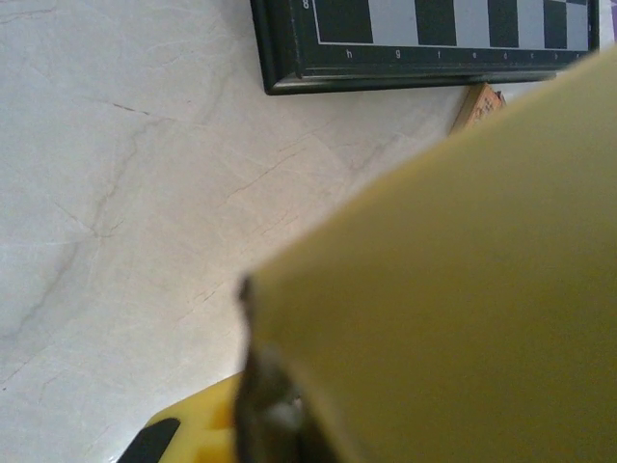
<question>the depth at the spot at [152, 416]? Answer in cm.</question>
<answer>21.3</answer>
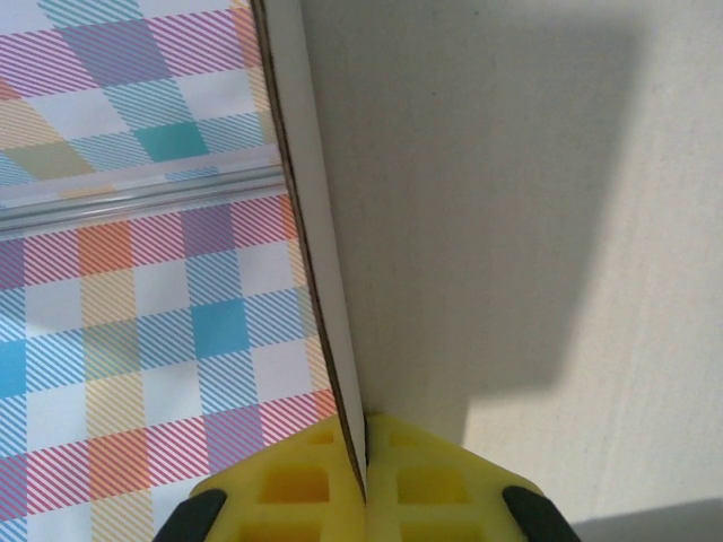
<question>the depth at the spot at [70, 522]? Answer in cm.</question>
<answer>63.4</answer>
